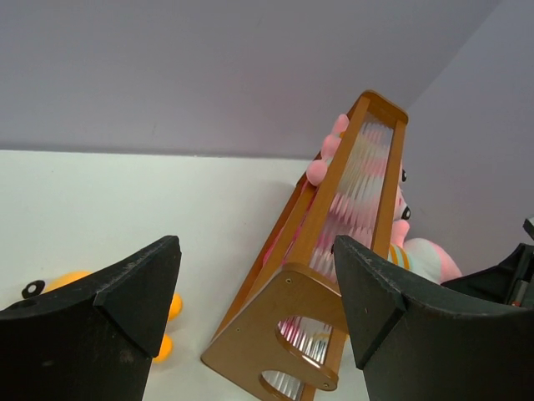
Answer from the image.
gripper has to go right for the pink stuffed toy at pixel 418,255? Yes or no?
yes

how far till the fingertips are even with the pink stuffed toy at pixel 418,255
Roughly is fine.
15 centimeters

